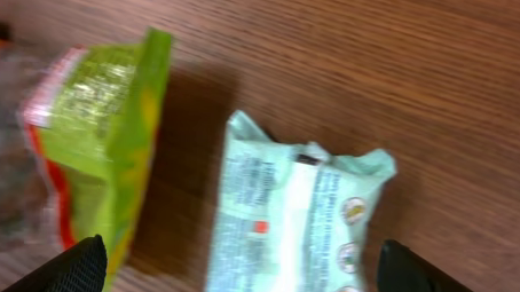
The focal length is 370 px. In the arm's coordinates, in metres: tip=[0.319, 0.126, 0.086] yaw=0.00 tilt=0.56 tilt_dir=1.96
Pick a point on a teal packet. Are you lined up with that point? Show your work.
Teal packet: at (298, 194)
Spot straight below the gripper: (276, 214)
Offset right in the picture ~ 0.010 m
Offset up in the picture ~ 0.010 m
Picture right, in the arm's axes = (cos(yaw), sin(yaw)) = (cos(0.00), sin(0.00)) = (1.000, 0.000)
Picture up, in the arm's axes = (-sin(yaw), cos(yaw)) = (0.000, 1.000)
Move = offset right * picture right + offset up * picture up = 0.010 * (1.000, 0.000) + 0.010 * (0.000, 1.000) = (0.010, 0.010) m
Target = tip + move = (0.319, 0.126) + (0.010, 0.010) = (0.329, 0.136) m
Length of the move = sqrt(0.010**2 + 0.010**2) = 0.014 m
Lined up (within 0.02 m)? 0.014 < 0.02, so yes
